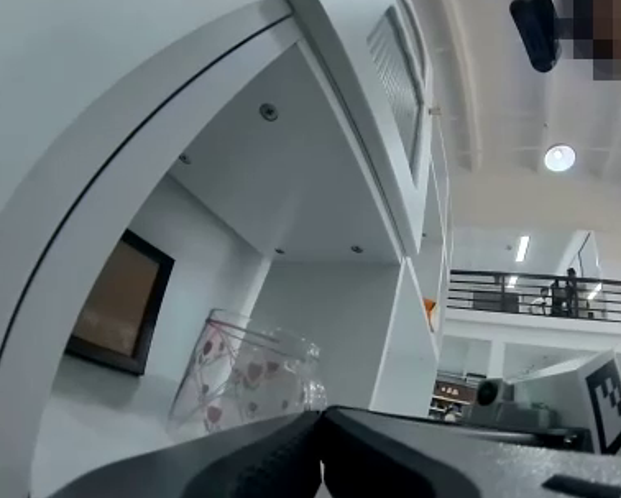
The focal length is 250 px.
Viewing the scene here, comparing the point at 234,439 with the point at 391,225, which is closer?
the point at 234,439

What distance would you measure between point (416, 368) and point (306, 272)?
0.707 meters

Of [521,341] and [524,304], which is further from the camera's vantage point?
[524,304]

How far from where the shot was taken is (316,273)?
1.191 ft

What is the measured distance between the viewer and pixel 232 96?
97mm

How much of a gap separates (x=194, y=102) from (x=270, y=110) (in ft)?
0.363

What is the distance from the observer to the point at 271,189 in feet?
0.861

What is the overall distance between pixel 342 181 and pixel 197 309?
261 mm

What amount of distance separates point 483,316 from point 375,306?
4.280 metres

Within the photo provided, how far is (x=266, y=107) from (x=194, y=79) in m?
0.105

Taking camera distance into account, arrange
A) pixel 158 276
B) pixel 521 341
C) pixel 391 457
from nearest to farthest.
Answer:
pixel 391 457, pixel 158 276, pixel 521 341

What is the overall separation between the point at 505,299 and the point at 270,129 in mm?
4949

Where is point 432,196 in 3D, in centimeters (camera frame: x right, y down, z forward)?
(31.3, -14.3, 60.7)

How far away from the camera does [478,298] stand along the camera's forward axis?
3.881 meters

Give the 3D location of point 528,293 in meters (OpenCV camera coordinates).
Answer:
(3.937, 0.662, 3.571)

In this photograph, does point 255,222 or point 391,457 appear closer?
point 391,457

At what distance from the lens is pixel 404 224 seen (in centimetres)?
26.8

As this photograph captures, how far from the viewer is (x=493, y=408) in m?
0.118

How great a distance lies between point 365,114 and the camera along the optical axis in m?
0.181

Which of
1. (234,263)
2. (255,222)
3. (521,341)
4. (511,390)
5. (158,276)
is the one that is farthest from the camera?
(521,341)

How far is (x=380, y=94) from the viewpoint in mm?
196

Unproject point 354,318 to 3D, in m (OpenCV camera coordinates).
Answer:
(0.054, 0.084, 0.292)

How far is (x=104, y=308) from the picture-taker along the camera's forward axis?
0.677ft
